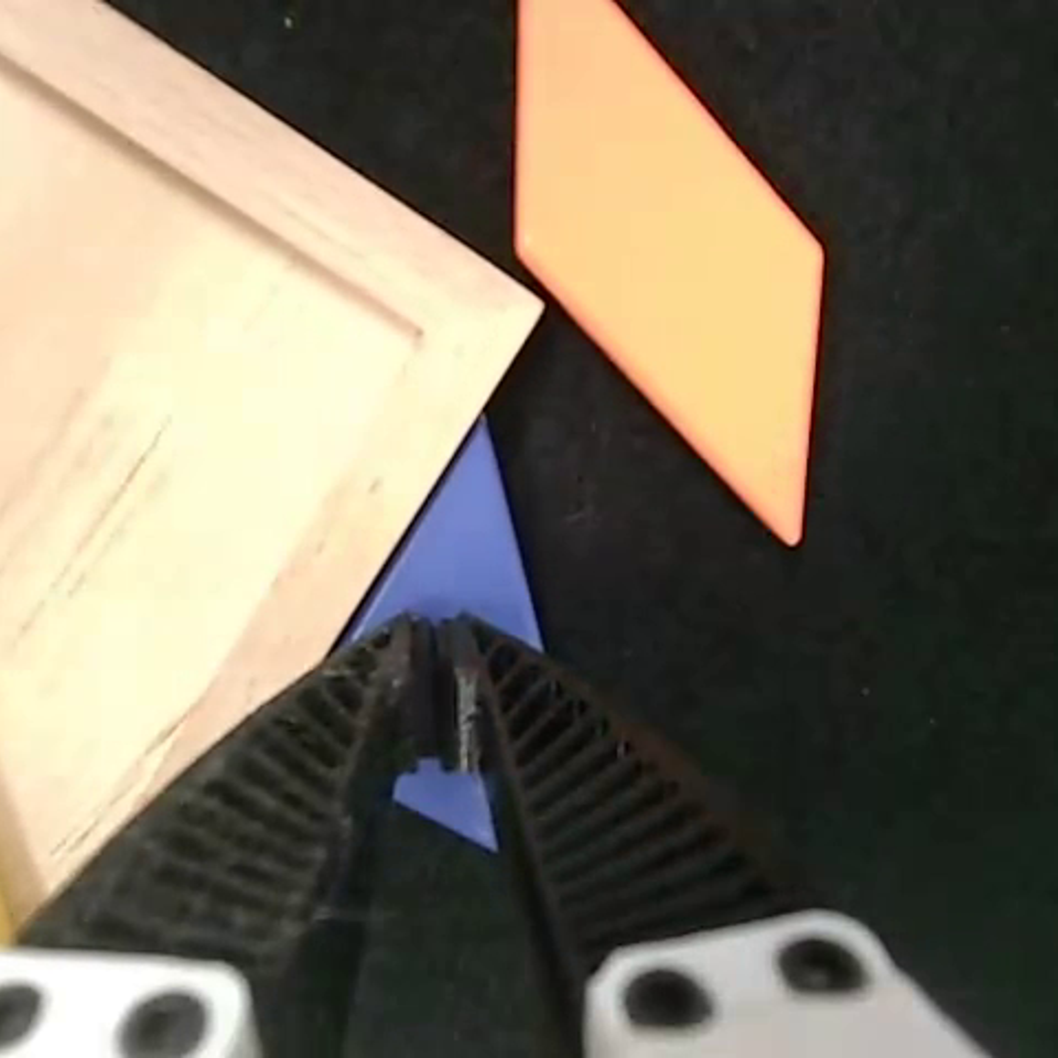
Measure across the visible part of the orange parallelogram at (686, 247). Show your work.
Actual size ≈ 2.7 cm
Edges: (588, 331), (765, 181)
Size in the image = √((765 - 588)² + (331 - 181)²) = 232 px
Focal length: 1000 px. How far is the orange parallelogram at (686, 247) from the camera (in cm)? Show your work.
Distance from the camera = focal length · actual size / size in the image = 1000 · 2.7 / 232 = 11.6 cm
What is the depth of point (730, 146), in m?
0.120
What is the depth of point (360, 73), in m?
0.116
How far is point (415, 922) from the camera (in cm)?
14.2
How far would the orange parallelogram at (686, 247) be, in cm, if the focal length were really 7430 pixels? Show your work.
Distance from the camera = focal length · actual size / size in the image = 7430 · 2.7 / 232 = 86.5 cm
